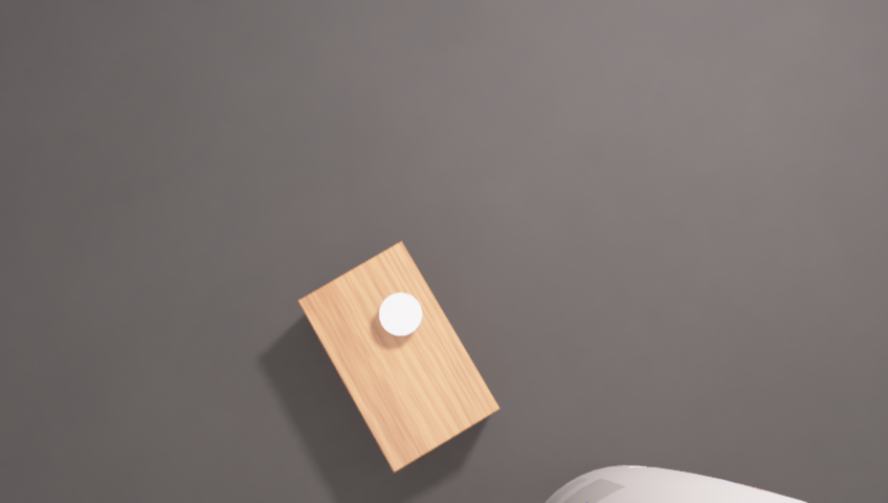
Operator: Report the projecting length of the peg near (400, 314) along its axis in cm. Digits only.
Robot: 0.8
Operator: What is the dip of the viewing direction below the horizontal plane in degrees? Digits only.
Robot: 81
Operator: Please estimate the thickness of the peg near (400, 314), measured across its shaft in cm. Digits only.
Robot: 1.9
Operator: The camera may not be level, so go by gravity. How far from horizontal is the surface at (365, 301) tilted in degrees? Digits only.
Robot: 0
